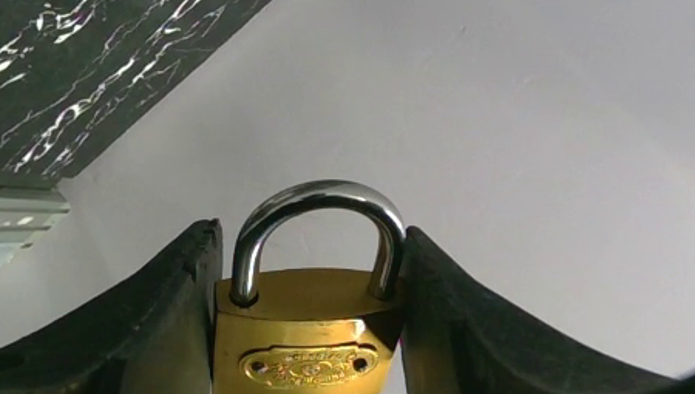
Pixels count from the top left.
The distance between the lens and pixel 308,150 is 70.0 cm.
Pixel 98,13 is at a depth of 46.8 cm.
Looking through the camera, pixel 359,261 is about 68.8 cm away.
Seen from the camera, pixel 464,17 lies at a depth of 69.3 cm.
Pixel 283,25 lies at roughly 70.3 cm from the camera.
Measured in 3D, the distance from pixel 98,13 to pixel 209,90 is 23.9 cm.
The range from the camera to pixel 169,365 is 9.9 cm.
